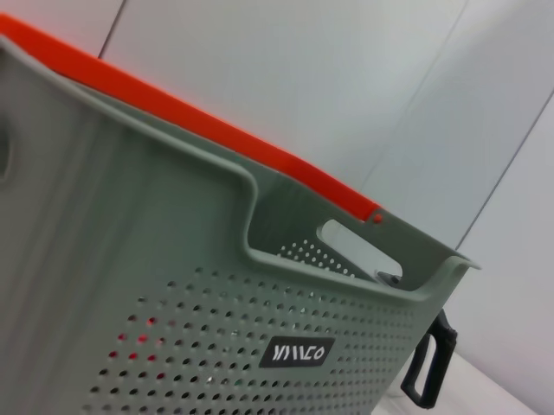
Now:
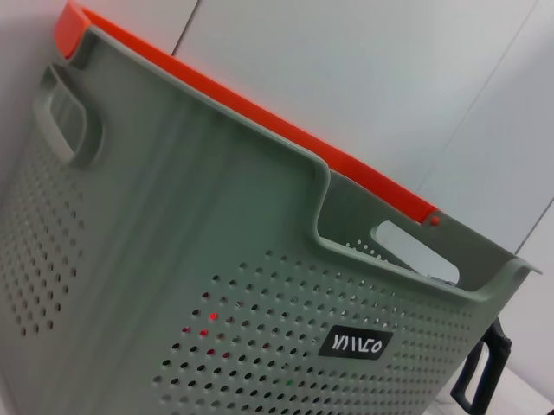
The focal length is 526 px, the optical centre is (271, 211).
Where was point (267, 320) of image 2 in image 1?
[201, 337]
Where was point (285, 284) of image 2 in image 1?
[218, 300]
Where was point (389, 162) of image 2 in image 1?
[333, 159]
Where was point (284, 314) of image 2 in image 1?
[219, 329]
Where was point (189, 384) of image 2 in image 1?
[121, 408]
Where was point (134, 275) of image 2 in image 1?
[51, 302]
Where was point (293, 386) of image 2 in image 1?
[234, 401]
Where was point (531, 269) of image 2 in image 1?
[469, 265]
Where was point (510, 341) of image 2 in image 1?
[455, 333]
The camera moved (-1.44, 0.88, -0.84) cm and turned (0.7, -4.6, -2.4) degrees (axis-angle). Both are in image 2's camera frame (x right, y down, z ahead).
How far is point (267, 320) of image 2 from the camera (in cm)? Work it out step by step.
In image 1: (201, 337)
Lens distortion: small
With the camera's turn undone = (201, 337) rotated by (-0.7, 4.6, 2.4) degrees = (238, 341)
Parallax in x = 238 − 267 = -29 px
Pixels from centre = 238 − 271 = -33 px
Depth = (focal length × move right − pixels from centre × move ahead) ÷ parallax = (526 × (-1.44) − (-33) × (-0.84)) ÷ (-29) = (-757.44 − 27.72) ÷ (-29) = -785.16 ÷ (-29) = 27.1 cm
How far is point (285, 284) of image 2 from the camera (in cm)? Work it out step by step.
In image 1: (218, 300)
Lens distortion: small
With the camera's turn undone = (218, 300) rotated by (-0.7, 4.6, 2.4) degrees = (257, 305)
Parallax in x = 257 − 285 = -28 px
Pixels from centre = 257 − 271 = -14 px
Depth = (focal length × move right − pixels from centre × move ahead) ÷ parallax = (526 × (-1.44) − (-14) × (-0.84)) ÷ (-28) = (-757.44 − 11.76) ÷ (-28) = -769.2 ÷ (-28) = 27.5 cm
